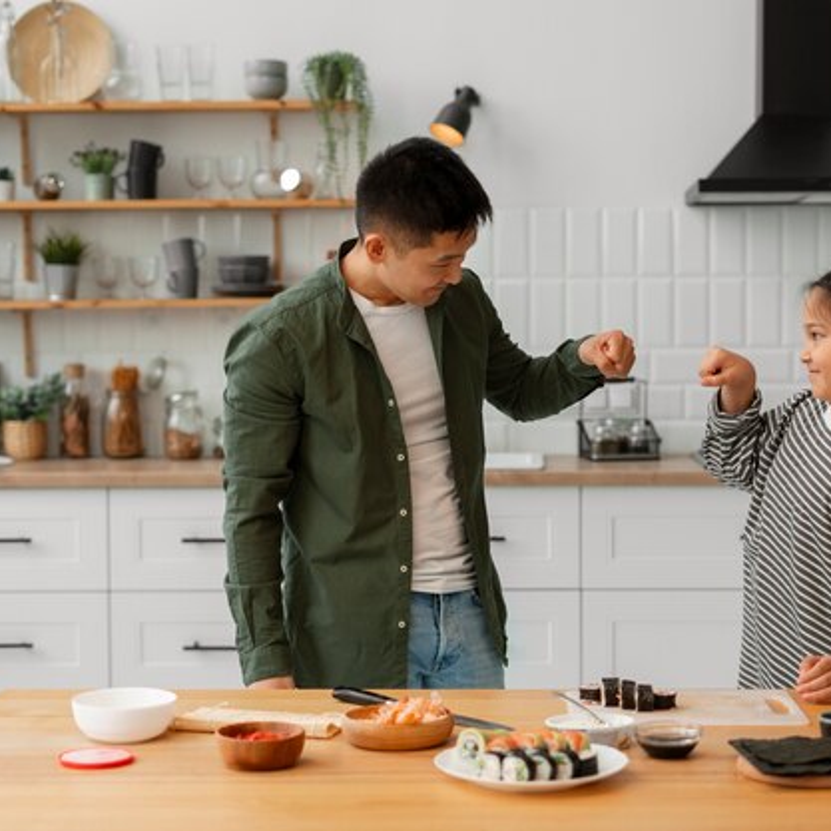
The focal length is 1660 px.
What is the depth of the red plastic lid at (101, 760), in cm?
195.2
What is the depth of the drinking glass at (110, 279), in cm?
481.2
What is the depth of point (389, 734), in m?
1.997
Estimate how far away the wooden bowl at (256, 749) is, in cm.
191.4
